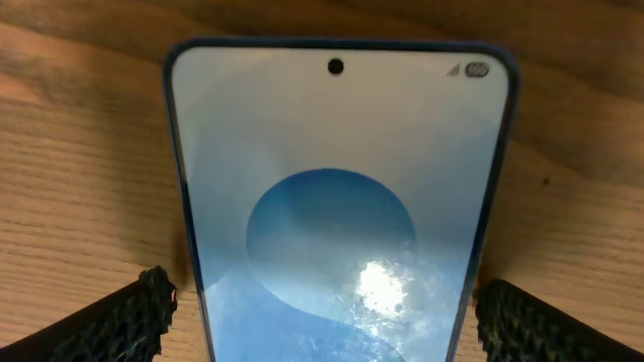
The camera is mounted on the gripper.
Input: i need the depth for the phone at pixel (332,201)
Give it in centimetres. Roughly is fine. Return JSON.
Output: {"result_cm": 8}
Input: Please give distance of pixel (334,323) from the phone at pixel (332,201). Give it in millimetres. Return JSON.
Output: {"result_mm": 39}
